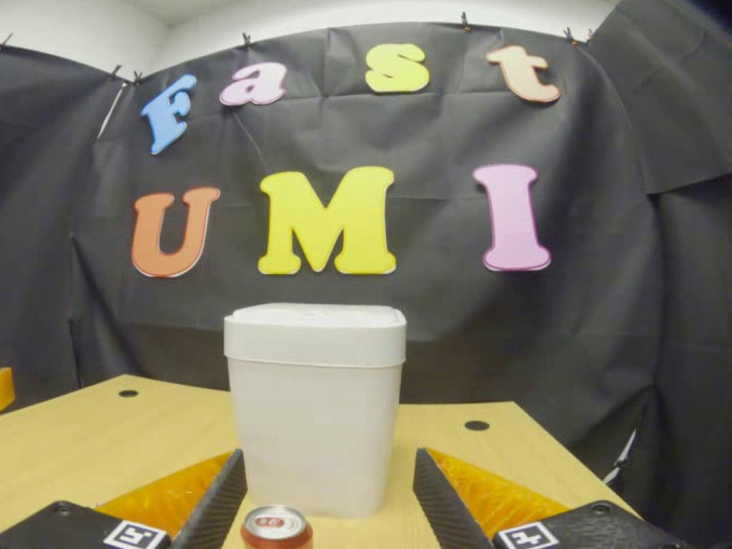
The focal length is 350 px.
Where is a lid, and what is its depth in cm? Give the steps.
Position in the image: (290, 333)
Endpoints: (224, 332), (404, 337)
Span in pixels = √((404 - 224)² + (337 - 332)²) = 180 px
True span ≈ 18.9 cm
Depth = focal length · true span / span in pixels = 350 · 18.9 / 180 = 36.7 cm
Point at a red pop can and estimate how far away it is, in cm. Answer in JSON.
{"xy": [275, 533], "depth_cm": 24.3}
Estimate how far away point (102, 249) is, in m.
0.96
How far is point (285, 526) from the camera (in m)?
0.25
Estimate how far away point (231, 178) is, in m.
0.91
